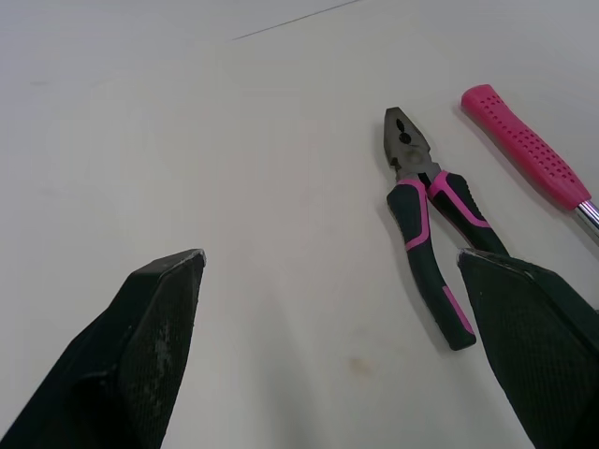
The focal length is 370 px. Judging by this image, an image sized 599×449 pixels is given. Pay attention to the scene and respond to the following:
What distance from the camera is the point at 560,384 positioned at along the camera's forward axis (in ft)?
0.210

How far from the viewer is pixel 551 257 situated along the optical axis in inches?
8.32

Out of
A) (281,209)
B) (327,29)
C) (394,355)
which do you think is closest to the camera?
(394,355)

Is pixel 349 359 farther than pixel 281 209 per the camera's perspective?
No

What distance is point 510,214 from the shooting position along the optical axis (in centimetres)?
22.5

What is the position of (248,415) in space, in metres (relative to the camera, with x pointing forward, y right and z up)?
(0.181, -0.026, -0.093)

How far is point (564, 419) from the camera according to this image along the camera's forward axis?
0.063 metres

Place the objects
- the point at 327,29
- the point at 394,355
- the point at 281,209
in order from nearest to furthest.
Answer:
the point at 394,355 → the point at 281,209 → the point at 327,29

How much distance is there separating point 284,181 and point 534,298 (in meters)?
0.192

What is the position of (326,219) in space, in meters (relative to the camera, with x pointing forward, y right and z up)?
(0.233, 0.015, 0.005)

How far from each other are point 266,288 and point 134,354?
0.501 feet

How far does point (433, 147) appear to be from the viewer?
0.251 metres

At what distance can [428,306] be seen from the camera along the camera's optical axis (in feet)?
0.644

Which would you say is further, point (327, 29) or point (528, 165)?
point (327, 29)

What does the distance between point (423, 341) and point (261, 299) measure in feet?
0.296

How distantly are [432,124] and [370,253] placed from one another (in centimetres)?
11.1

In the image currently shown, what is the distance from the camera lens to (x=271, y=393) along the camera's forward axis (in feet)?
0.608

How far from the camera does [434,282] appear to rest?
0.632ft

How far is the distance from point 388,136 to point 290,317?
13.1 cm

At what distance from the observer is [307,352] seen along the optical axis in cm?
19.5

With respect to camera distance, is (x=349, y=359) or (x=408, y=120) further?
(x=408, y=120)

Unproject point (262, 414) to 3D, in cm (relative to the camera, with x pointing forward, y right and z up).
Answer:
(18.1, -2.0, -9.3)
